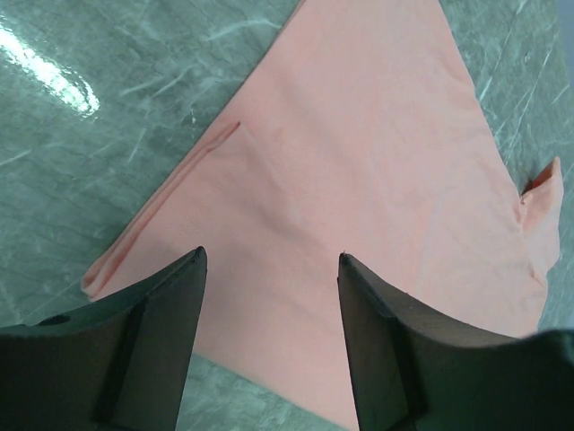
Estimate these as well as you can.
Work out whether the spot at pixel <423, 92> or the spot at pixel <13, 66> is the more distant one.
spot at pixel <423, 92>
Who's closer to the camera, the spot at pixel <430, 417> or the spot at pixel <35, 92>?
spot at pixel <430, 417>
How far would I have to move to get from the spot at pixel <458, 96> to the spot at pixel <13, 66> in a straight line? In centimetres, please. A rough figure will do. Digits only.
35
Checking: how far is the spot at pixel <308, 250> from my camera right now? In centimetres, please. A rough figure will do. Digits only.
27
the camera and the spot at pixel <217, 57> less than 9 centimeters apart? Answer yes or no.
no
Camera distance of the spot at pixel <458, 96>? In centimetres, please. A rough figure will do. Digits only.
34
